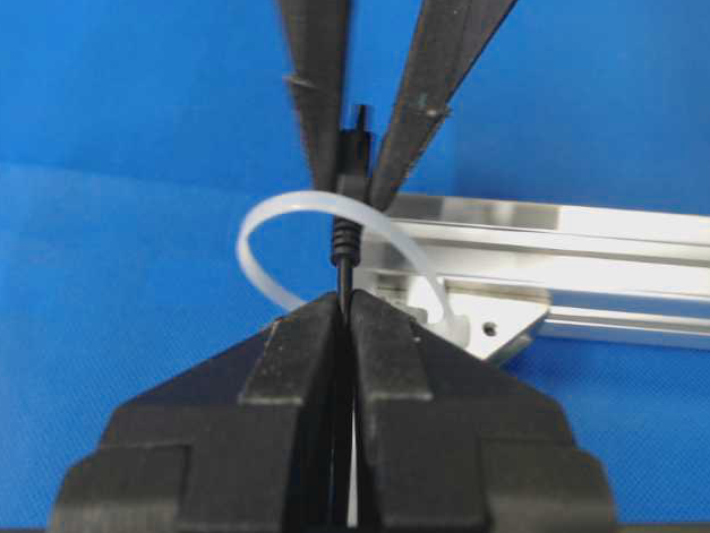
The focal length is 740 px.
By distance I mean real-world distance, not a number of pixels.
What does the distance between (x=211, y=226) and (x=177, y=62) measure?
7.6cm

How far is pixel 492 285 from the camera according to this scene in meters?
0.19

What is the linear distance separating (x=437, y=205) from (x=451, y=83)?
0.233 ft

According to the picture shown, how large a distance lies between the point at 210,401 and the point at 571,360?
14.2cm

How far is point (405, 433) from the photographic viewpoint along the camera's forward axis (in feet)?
0.26

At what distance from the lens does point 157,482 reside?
0.232ft

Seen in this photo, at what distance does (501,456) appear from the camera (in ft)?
0.24

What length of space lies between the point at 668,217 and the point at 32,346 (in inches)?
7.10

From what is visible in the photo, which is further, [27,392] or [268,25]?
[268,25]

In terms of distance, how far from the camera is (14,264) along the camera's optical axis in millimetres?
227

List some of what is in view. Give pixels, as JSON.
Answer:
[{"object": "wire", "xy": [347, 248]}]

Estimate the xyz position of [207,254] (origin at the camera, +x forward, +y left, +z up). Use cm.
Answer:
(22.5, 4.5, 0.4)

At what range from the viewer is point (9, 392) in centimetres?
20.4

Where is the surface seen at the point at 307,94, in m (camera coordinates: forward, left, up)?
(0.138, 0.009, 0.032)

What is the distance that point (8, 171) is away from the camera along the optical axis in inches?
9.71

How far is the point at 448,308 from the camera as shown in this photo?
163 millimetres

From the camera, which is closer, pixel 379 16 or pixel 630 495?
pixel 630 495

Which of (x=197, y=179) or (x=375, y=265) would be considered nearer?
(x=375, y=265)
